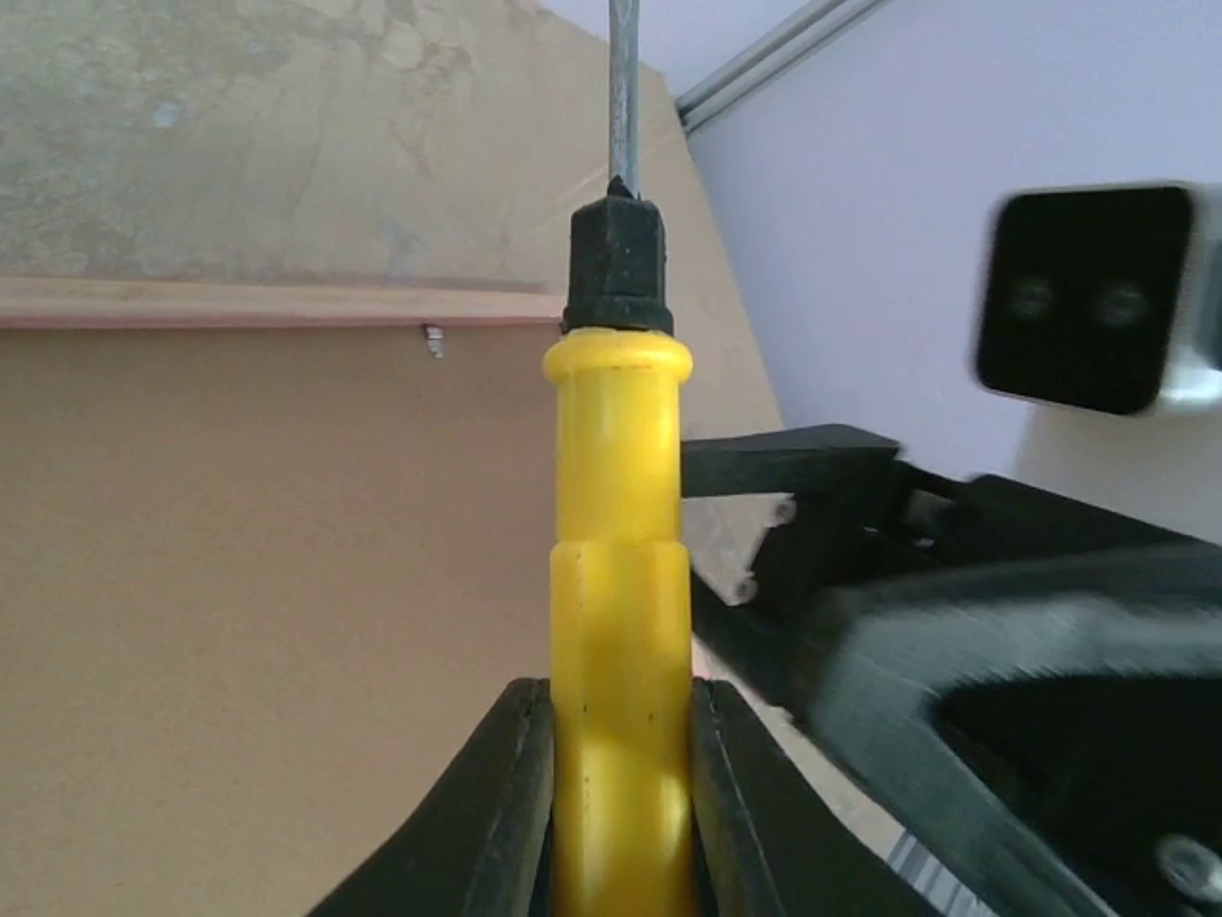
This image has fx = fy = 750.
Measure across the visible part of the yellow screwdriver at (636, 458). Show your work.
Physical size ≈ 1.5 cm
Endpoints: (559, 459), (679, 458)
Apparent size = √((679 - 559)² + (459 - 458)²) = 120 px
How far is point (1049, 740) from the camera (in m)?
0.111
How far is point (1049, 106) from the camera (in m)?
0.585
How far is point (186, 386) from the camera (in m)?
0.268
